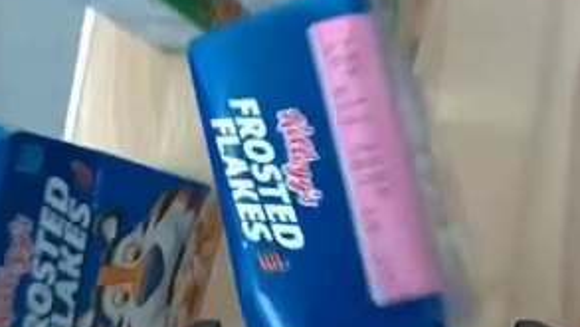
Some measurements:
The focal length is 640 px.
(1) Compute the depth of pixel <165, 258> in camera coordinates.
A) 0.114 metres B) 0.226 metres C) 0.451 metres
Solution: B)
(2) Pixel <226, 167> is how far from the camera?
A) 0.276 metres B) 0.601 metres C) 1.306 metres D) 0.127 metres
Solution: D)
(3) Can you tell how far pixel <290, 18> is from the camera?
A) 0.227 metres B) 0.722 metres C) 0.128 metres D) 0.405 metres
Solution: C)
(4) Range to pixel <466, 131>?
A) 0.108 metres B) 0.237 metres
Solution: B)
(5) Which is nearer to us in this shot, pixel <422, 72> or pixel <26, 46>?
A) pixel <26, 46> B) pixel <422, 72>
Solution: B)
